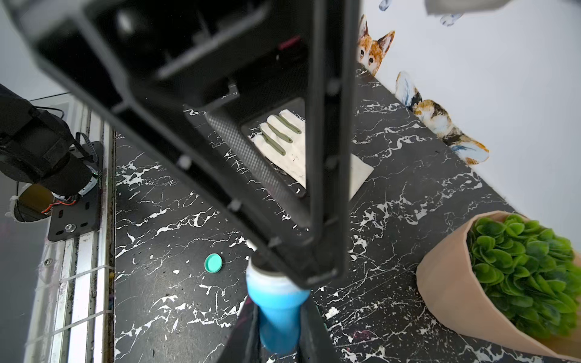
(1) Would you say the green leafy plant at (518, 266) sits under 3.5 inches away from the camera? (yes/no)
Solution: no
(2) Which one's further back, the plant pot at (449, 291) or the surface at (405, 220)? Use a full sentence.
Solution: Seen from the camera, of the plant pot at (449, 291) and the surface at (405, 220) the further one is the surface at (405, 220).
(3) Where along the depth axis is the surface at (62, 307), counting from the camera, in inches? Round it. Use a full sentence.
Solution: The surface at (62, 307) sits 11 inches from the camera.
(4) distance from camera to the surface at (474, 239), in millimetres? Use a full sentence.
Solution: Seen from the camera, the surface at (474, 239) lies at a depth of 244 millimetres.
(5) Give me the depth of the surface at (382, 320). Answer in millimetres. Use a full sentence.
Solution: Along the camera's viewing axis, the surface at (382, 320) is 292 millimetres out.
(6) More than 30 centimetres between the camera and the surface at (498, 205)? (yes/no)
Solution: yes
